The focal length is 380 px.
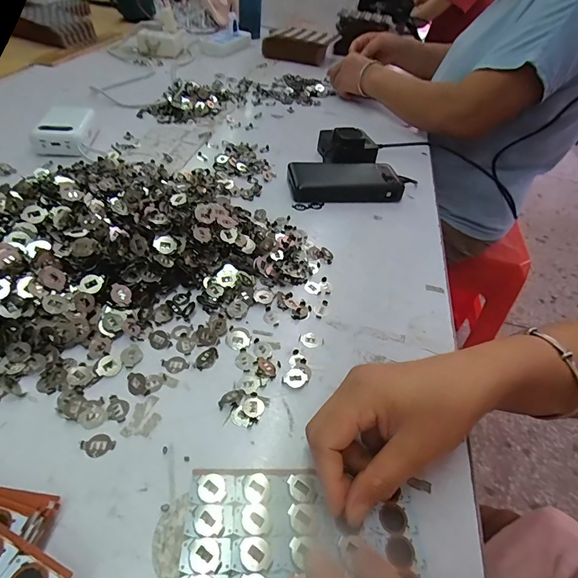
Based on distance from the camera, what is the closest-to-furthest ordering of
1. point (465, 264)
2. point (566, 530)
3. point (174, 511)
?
point (174, 511), point (566, 530), point (465, 264)

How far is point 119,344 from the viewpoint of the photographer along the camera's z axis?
32.4 cm

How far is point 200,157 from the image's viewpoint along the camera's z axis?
0.578 metres

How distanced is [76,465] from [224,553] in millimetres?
117

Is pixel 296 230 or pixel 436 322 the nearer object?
pixel 436 322

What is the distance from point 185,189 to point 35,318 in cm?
24.2

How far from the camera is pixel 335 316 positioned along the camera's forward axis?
0.373 metres

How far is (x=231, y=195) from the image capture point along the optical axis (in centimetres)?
50.6

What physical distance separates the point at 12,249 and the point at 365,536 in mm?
348

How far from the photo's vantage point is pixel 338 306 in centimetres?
38.1

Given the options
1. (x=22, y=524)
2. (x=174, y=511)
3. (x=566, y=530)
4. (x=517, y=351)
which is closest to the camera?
(x=22, y=524)

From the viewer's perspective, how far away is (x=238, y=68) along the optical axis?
91.8cm

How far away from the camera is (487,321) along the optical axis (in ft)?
3.429

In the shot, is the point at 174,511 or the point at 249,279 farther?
the point at 249,279

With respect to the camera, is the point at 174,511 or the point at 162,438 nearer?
the point at 174,511

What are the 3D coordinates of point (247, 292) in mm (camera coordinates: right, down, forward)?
(-42, 4, 375)

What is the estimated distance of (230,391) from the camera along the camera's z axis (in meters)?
0.305

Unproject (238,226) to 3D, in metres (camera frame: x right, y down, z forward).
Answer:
(-0.053, -0.066, 0.396)

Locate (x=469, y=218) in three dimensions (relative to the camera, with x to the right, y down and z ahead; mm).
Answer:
(383, -150, 803)

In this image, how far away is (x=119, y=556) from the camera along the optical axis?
22.6 centimetres

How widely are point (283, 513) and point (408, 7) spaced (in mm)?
1653

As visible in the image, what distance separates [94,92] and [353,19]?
0.759 meters

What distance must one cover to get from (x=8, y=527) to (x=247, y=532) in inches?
5.12
